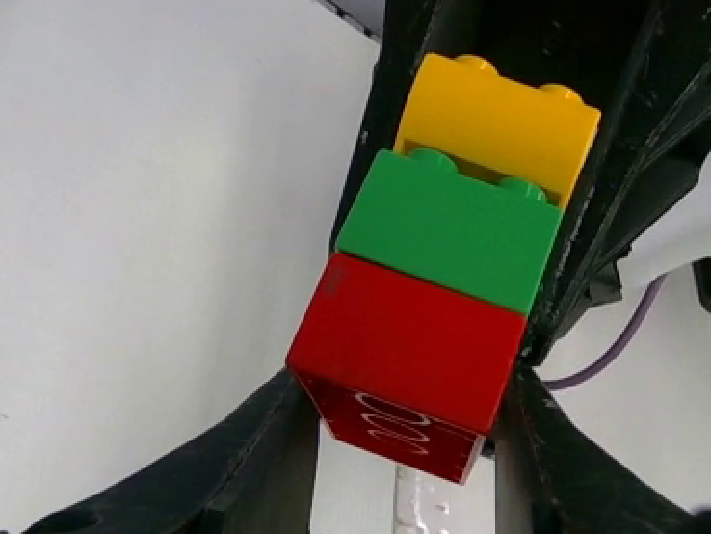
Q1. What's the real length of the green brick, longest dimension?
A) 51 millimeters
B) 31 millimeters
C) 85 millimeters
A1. B

